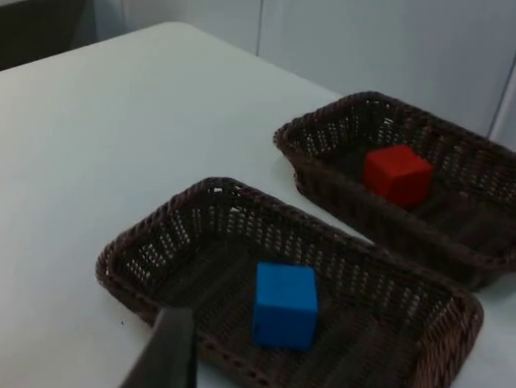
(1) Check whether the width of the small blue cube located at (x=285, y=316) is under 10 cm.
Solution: Yes.
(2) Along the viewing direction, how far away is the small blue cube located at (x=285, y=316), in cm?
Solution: 50.7 cm.
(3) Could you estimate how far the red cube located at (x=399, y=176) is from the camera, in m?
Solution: 0.646 m.
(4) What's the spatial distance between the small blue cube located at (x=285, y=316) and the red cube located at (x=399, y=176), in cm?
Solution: 22.9 cm.
